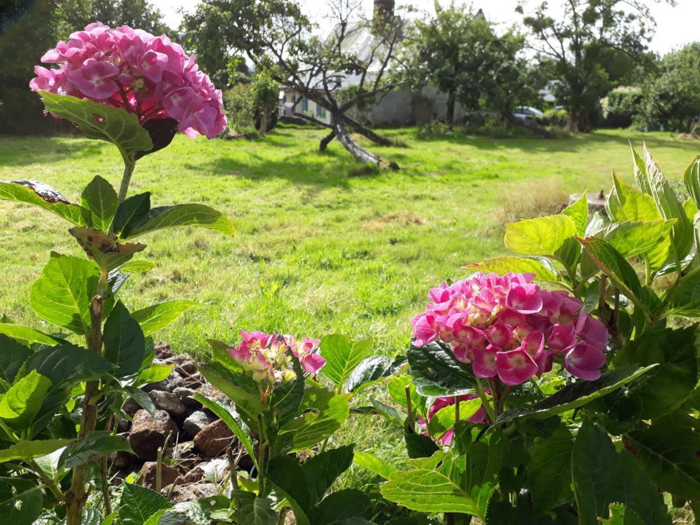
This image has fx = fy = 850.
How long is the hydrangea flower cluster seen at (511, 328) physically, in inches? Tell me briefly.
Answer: Best guess, 7 inches.
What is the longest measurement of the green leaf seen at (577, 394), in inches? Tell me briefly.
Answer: around 6 inches
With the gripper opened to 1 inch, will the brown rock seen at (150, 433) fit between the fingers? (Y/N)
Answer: N
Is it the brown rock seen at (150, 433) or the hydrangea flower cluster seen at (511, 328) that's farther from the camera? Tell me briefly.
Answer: The brown rock is further away.
